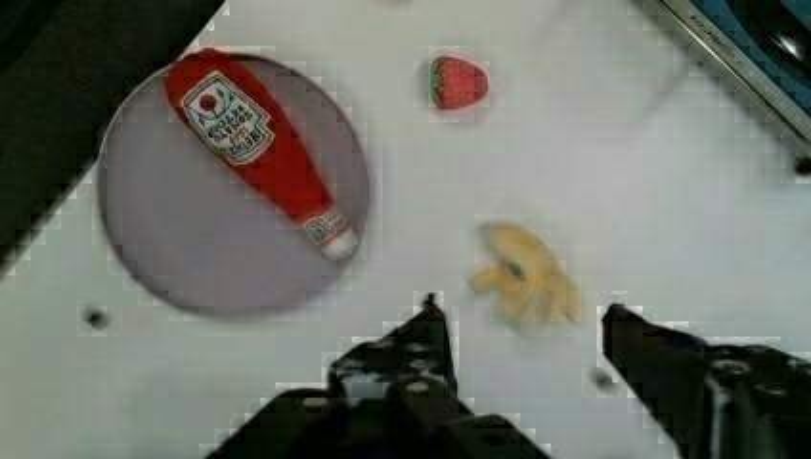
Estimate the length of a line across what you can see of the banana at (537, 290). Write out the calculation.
Real span ≈ 10.5 cm
Edge pixels: (495, 254), (575, 322)
Span in pixels = √((575 − 495)² + (322 − 254)²) = 105 px
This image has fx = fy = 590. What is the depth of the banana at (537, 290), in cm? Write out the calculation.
Depth = focal length × real span / span in pixels = 590 × 10.5 / 105 = 59.0 cm
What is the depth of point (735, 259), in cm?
58.2
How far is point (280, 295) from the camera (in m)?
0.55
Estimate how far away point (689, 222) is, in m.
0.58
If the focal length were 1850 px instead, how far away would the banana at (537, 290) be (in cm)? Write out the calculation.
Depth = focal length × real span / span in pixels = 1850 × 10.5 / 105 = 185.0 cm
